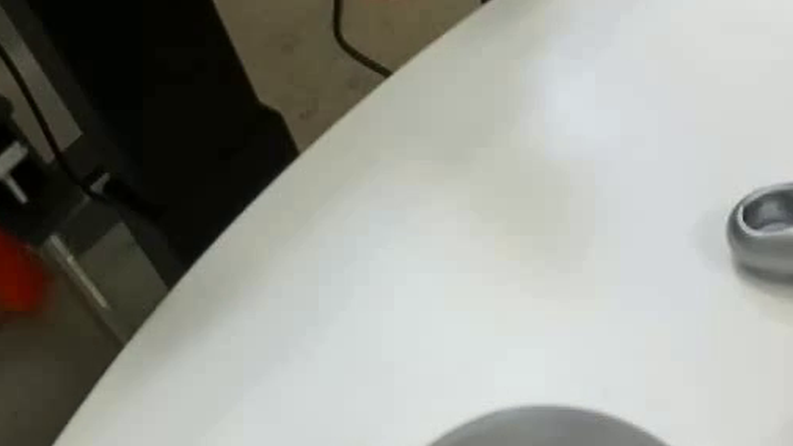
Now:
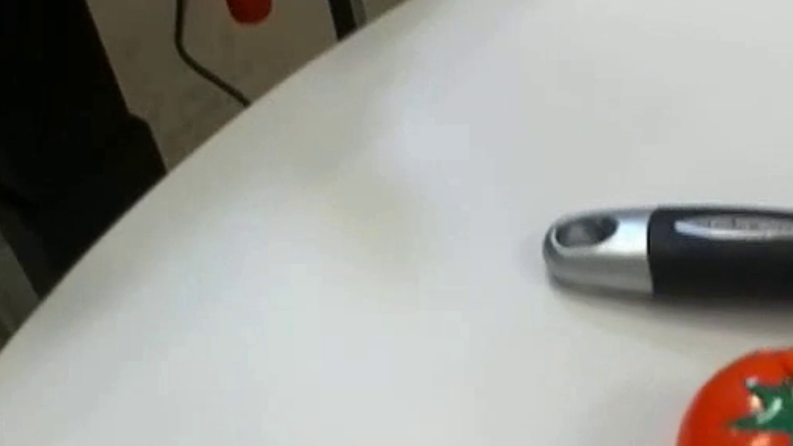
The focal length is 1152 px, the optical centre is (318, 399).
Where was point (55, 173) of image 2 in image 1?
[183, 172]
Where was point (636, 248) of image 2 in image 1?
out of view
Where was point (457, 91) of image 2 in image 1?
[618, 50]
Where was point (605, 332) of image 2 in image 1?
out of view
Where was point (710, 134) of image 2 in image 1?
out of view
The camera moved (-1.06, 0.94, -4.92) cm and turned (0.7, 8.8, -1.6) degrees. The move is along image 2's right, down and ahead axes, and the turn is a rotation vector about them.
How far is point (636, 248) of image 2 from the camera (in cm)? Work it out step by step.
Match in image 1: out of view, so can't triangulate
Estimated depth ≈ 33.9 cm
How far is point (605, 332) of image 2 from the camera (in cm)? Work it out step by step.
Match in image 1: out of view, so can't triangulate
Estimated depth ≈ 34.8 cm
